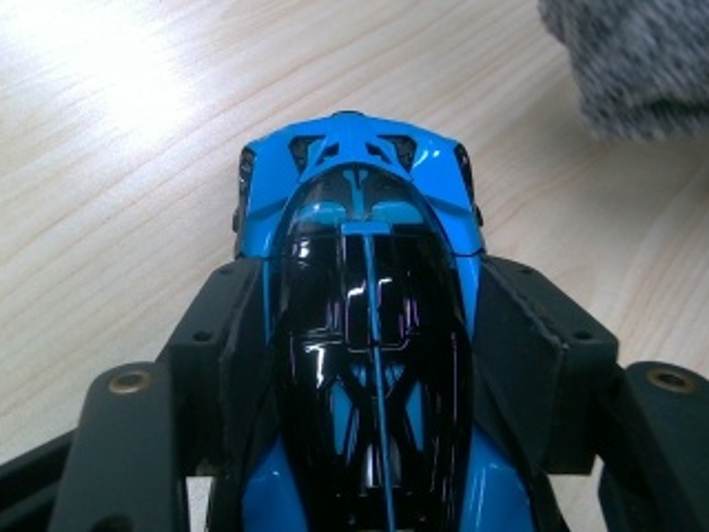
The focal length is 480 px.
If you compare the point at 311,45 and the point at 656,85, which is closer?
the point at 656,85

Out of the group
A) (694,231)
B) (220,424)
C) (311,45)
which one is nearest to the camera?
(220,424)

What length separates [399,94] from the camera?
7.55 inches

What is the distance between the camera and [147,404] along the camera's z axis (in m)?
0.060

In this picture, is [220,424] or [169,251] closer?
[220,424]

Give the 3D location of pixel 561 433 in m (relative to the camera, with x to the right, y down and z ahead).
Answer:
(0.030, 0.025, 0.072)

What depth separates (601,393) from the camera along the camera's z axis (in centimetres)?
7.0

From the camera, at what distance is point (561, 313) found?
76 millimetres

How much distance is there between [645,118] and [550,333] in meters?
0.106

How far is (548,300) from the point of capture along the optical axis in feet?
0.264

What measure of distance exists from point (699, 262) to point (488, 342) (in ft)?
0.354

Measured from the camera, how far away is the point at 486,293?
0.092 metres

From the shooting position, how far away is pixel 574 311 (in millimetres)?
77

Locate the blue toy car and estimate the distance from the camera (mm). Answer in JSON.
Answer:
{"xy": [362, 275], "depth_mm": 90}

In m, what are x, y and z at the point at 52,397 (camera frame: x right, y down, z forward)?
(-0.079, 0.035, 0.120)

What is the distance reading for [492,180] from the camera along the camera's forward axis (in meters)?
0.170

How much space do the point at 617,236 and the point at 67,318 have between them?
0.563 ft

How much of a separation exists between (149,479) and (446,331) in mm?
56
